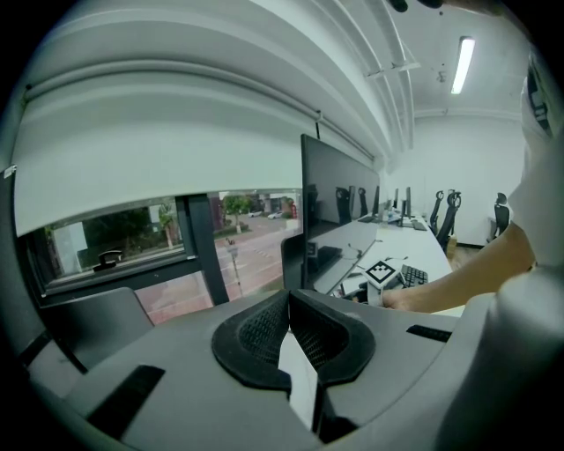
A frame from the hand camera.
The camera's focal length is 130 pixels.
Prompt: Is pixel <364, 153> nearer to the camera than pixel <353, 173>, or the other way round?
Response: pixel <353, 173>

Prompt: Is pixel <263, 170> nearer to the camera than pixel <178, 233>, or the other way round?
Response: pixel <178, 233>

Prompt: Is pixel <306, 168> nearer to the camera than pixel <165, 190>, or the other way round?
Response: pixel <306, 168>

Prompt: Find the depth of pixel <366, 166>.
Response: around 42.2 cm

Prompt: what is distance between pixel <263, 170> and pixel <366, 166>
Response: around 46.2 cm

Prompt: For the log: distance between pixel <364, 153> and pixel <353, 173>?
Response: around 192.6 cm

Prompt: What distance is there between pixel <178, 233> and pixel <165, 190>?
Response: around 19.6 cm

